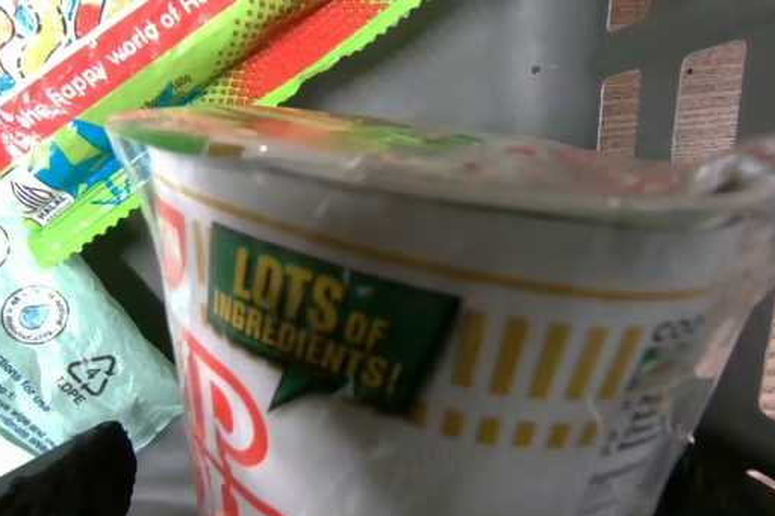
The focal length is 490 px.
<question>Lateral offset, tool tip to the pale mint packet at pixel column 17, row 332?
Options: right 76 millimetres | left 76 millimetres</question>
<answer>left 76 millimetres</answer>
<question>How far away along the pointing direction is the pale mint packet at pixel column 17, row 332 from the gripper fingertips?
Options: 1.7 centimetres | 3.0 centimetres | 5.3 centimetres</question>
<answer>1.7 centimetres</answer>
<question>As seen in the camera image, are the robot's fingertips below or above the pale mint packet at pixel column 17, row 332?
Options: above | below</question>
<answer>below</answer>
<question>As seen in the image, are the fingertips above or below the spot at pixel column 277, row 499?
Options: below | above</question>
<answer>above</answer>
